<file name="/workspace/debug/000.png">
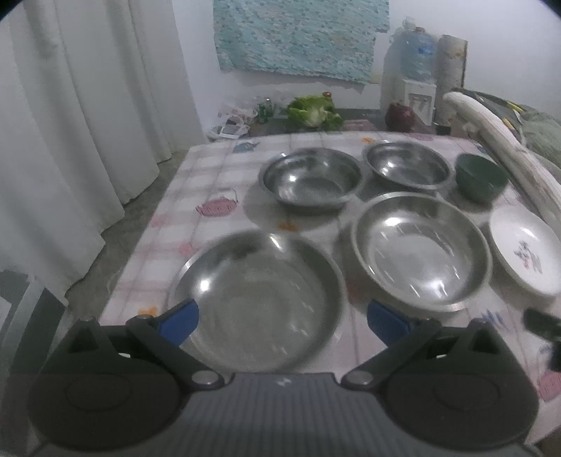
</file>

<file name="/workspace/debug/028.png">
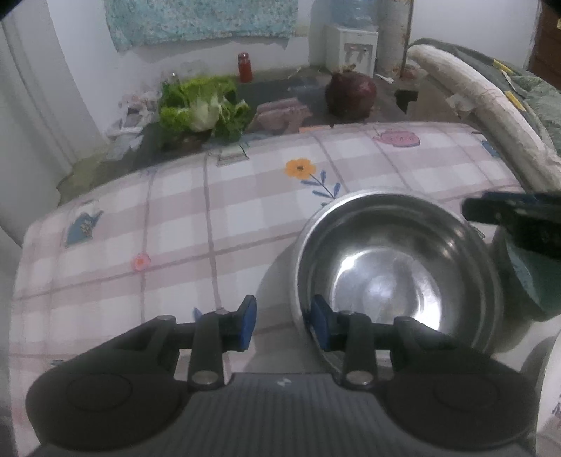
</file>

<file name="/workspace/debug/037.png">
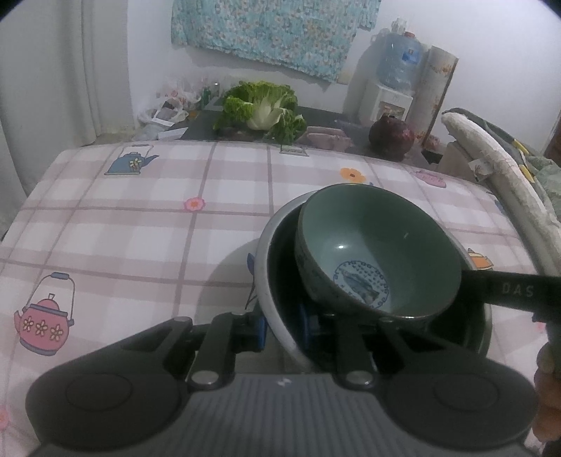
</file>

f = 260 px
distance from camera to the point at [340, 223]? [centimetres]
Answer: 20.5 cm
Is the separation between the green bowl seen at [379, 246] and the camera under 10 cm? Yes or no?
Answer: No
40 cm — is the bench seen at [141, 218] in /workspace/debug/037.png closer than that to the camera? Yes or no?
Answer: Yes
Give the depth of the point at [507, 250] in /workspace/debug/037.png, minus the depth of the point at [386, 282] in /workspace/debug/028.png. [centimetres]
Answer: 10.5 cm
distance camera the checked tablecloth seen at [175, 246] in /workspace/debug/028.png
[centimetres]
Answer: 24.3 cm
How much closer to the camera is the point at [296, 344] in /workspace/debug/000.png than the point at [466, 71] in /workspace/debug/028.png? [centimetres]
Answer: 10.6 cm
